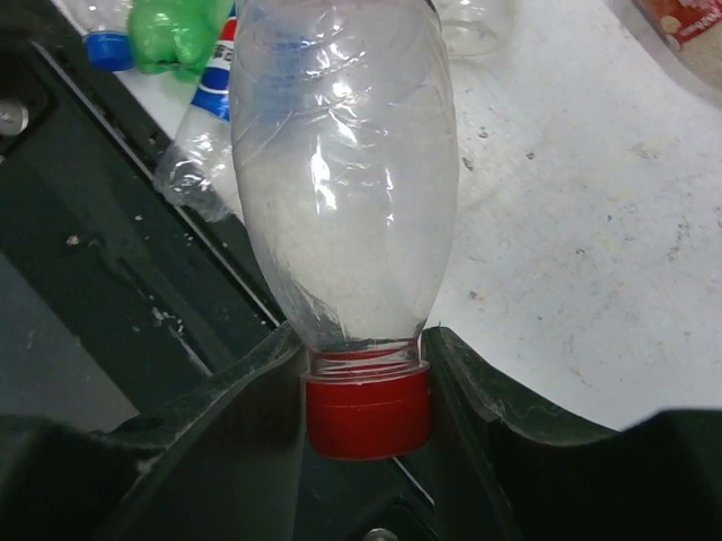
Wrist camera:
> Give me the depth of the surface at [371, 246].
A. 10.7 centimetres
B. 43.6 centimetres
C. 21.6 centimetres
A
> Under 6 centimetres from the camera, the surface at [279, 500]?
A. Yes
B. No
B
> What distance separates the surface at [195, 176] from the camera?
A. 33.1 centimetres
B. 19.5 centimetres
A
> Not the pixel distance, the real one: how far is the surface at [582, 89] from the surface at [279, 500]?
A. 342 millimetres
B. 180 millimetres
A
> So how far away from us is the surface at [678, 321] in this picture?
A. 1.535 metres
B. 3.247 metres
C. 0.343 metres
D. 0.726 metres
C
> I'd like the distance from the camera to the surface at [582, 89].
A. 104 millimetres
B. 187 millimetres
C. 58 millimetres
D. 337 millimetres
D
